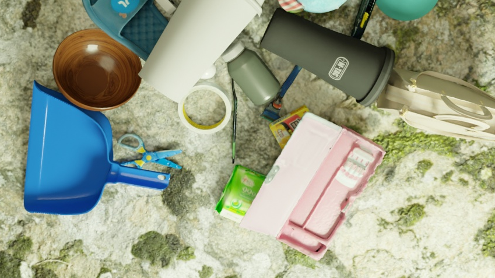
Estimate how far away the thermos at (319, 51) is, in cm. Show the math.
Opposite edges: (267, 26), (387, 82)
Actual size across the view: about 22.1 cm
Apparent size = sqrt((387 - 267)^2 + (82 - 26)^2) = 132 px
Focal length: about 530 px
Distance = focal length * actual size / apparent size = 530 * 22.1 / 132 = 88.7 cm
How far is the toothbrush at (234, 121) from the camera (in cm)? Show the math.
Opposite edges: (233, 80), (234, 163)
Actual size across the view: about 15.0 cm
Apparent size = sqrt((234 - 233)^2 + (163 - 80)^2) = 83 px
Distance = focal length * actual size / apparent size = 530 * 15.0 / 83 = 95.8 cm
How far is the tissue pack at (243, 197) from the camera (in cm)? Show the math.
Opposite edges: (251, 169), (228, 218)
Actual size across the view: about 9.8 cm
Apparent size = sqrt((251 - 228)^2 + (218 - 169)^2) = 54 px
Distance = focal length * actual size / apparent size = 530 * 9.8 / 54 = 96.2 cm
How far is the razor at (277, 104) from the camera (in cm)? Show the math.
Opposite edges: (301, 68), (265, 119)
Actual size across the view: about 11.1 cm
Apparent size = sqrt((301 - 265)^2 + (119 - 68)^2) = 62 px
Distance = focal length * actual size / apparent size = 530 * 11.1 / 62 = 94.9 cm
